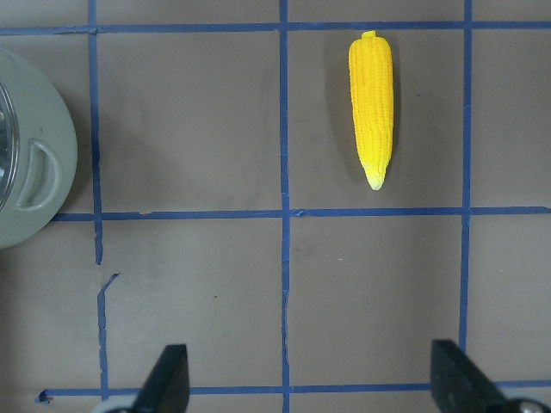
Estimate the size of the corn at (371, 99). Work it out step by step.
Real span: about 19.2 cm
Opposite edges: (368, 31), (377, 189)
Apparent span = sqrt((377 - 368)^2 + (189 - 31)^2) = 158 px
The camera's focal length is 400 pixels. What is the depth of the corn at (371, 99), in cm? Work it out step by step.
Depth = focal length * real span / apparent span = 400 * 19.2 / 158 = 48.6 cm
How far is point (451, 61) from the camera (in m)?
0.513
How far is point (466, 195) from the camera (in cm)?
52.6
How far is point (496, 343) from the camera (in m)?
0.541
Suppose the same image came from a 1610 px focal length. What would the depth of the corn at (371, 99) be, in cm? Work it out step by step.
Depth = focal length * real span / apparent span = 1610 * 19.2 / 158 = 195.6 cm
